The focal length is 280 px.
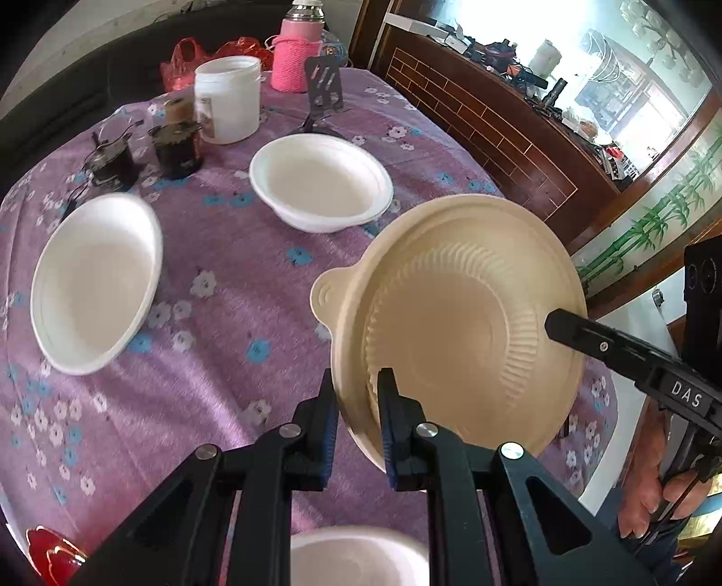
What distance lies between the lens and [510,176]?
0.793 meters

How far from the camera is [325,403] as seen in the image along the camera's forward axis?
0.304ft

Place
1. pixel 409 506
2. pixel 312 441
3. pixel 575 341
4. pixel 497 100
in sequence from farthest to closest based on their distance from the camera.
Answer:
pixel 497 100
pixel 409 506
pixel 575 341
pixel 312 441

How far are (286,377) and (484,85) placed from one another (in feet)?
3.399

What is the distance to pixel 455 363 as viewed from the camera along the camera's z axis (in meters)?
0.154

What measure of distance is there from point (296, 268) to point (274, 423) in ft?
0.436

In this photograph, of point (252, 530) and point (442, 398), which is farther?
point (442, 398)

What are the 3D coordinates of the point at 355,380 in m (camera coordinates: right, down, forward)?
(-0.002, 0.029, 0.101)

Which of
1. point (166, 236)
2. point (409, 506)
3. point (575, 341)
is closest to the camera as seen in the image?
point (575, 341)

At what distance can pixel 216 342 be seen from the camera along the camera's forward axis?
0.198 meters

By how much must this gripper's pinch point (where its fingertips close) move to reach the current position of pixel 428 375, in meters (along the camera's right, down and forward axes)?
(0.038, 0.005, 0.018)

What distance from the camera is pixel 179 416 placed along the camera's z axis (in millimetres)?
167

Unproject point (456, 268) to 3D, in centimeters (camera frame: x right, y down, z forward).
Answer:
(5.3, -2.0, 14.7)

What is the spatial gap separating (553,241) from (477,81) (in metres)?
0.963

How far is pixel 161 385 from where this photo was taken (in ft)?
0.562

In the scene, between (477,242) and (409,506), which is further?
(409,506)

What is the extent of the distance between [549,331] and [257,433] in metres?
0.206

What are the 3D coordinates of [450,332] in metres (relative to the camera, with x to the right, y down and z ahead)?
(0.051, 0.016, 0.153)

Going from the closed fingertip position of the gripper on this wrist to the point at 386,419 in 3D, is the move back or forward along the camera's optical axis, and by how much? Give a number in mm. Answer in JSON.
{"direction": "back", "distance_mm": 46}

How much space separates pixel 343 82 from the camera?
428mm

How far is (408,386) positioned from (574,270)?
118 millimetres

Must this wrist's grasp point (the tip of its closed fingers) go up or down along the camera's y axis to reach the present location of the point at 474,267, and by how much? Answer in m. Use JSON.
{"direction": "up", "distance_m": 0.056}

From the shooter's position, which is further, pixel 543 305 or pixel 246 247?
pixel 246 247

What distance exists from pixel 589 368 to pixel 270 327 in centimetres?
40.7

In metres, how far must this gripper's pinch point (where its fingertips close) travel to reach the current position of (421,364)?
0.038

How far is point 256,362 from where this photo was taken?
20.2cm

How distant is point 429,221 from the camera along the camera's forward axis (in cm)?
12.1
